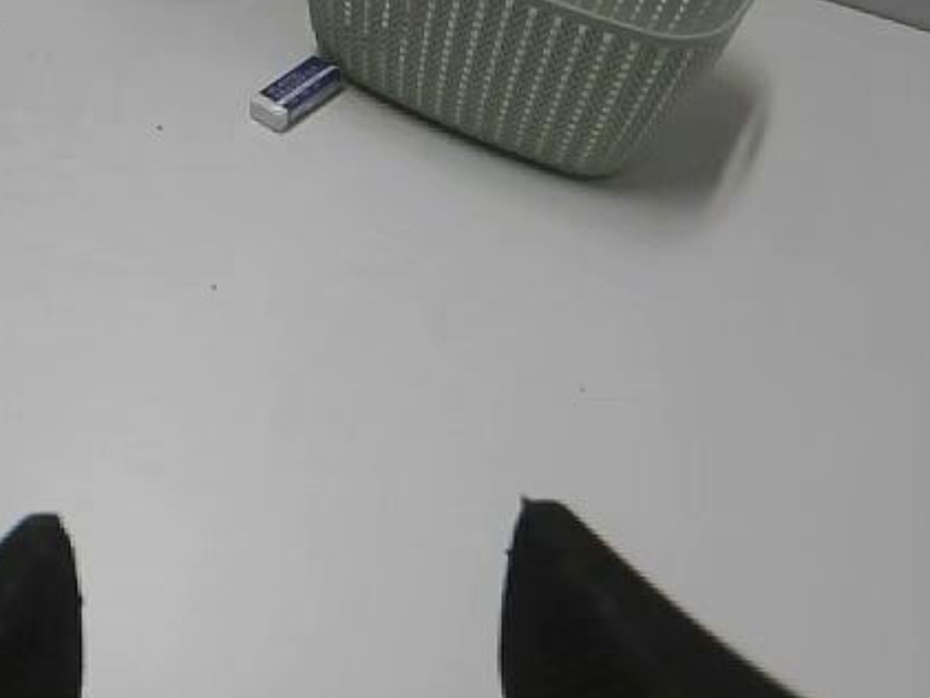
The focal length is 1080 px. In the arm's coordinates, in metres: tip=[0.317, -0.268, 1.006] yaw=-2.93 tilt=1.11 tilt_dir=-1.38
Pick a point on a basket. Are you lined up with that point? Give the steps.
Basket: pixel (537, 14)
Spot straight below the gripper: below the image
Offset right in the image ≈ 0.113 m
Offset up in the image ≈ 0.337 m
Image right, in the arm's axes = (cos(yaw), sin(yaw)) = (cos(-2.93), sin(-2.93)) = (-0.978, -0.210)
Image up, in the arm's axes = (-sin(yaw), cos(yaw)) = (0.210, -0.978)
Move = offset right × image right + offset up × image up = 0.113 × (-0.978, -0.210) + 0.337 × (0.210, -0.978) = (-0.040, -0.353) m
Goal = tip + move = (0.317, -0.268) + (-0.040, -0.353) = (0.277, -0.621) m
Distance to move = √((-0.040)² + (-0.353)²) = 0.355 m
Lined up (within 0.02 m)? 0.355 ≥ 0.02, so no
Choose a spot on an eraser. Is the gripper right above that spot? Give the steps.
Eraser: pixel (316, 80)
Spot straight below the gripper: below the image
Offset right in the image ≈ 0.028 m
Offset up in the image ≈ 0.381 m
Image right, in the arm's axes = (cos(yaw), sin(yaw)) = (cos(-2.93), sin(-2.93)) = (-0.978, -0.210)
Image up, in the arm's axes = (-sin(yaw), cos(yaw)) = (0.210, -0.978)
Move = offset right × image right + offset up × image up = 0.028 × (-0.978, -0.210) + 0.381 × (0.210, -0.978) = (0.053, -0.378) m
Goal = tip + move = (0.317, -0.268) + (0.053, -0.378) = (0.370, -0.646) m
Distance to move = √(0.053² + (-0.378)²) = 0.382 m
Lined up (within 0.02 m)? 0.382 ≥ 0.02, so no
